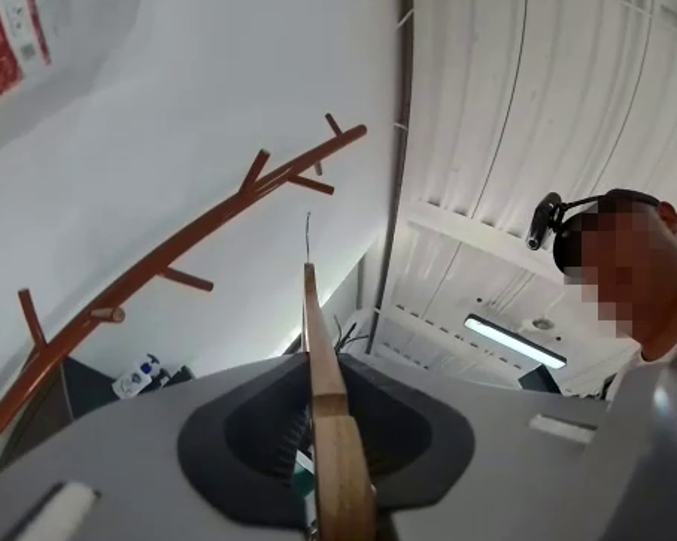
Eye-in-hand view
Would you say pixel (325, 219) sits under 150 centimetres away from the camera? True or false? true
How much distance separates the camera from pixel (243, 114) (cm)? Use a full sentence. The z-distance from the camera to pixel (243, 114) is 51.8 centimetres.
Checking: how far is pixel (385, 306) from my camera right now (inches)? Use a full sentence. The z-distance from the camera to pixel (385, 306) is 132.1 inches.
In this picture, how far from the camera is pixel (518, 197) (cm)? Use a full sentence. The estimated depth of pixel (518, 197) from the camera is 135.9 centimetres.
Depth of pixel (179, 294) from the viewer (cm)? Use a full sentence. From the lens, pixel (179, 294) is about 61.9 centimetres away.
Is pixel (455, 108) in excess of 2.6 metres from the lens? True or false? false
